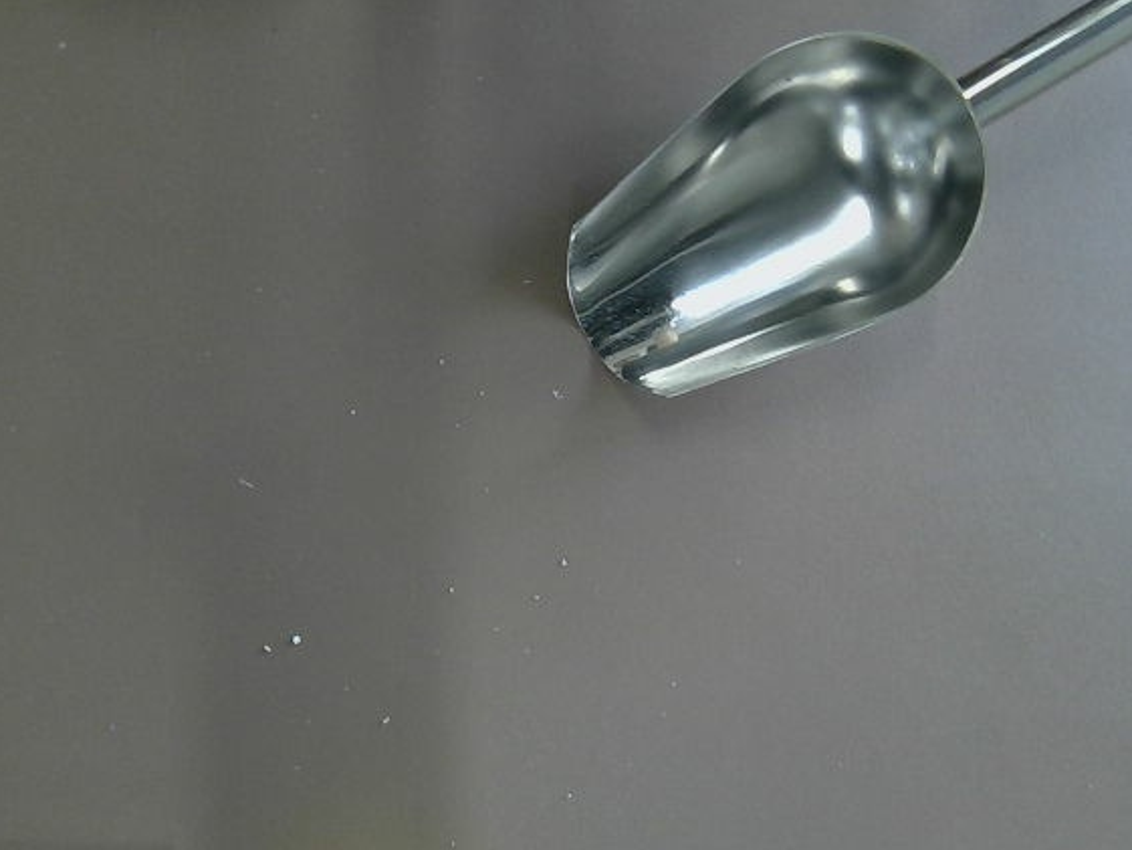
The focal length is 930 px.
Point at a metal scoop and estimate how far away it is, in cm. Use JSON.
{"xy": [783, 210], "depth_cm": 32.7}
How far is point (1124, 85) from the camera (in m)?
0.36
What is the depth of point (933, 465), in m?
0.35
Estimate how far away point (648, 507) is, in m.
0.35
